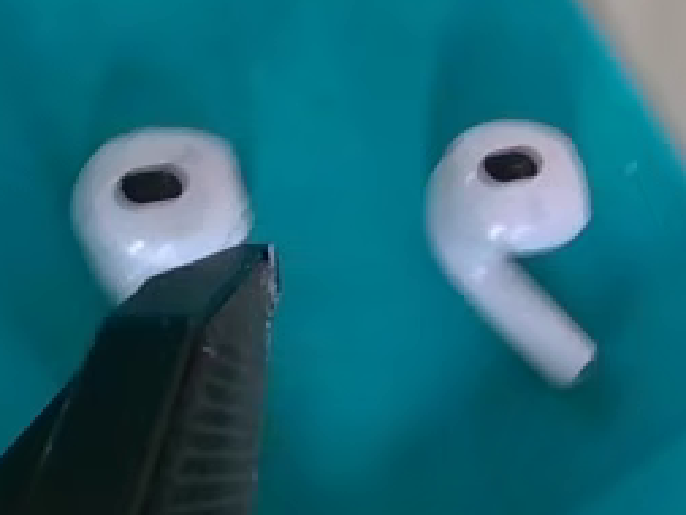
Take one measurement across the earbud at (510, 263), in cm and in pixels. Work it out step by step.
Real span ≈ 3.0 cm
Edges: (505, 120), (513, 347)
Span in the image = √((513 - 505)² + (347 - 120)²) = 227 px
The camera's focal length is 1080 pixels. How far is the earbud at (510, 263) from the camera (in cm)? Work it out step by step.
Distance = focal length × real span / span in the image = 1080 × 3.0 / 227 = 14.3 cm
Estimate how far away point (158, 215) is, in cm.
13.3
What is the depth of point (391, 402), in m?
0.15
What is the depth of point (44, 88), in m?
0.14
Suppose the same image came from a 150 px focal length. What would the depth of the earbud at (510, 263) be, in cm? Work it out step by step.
Distance = focal length × real span / span in the image = 150 × 3.0 / 227 = 2.0 cm
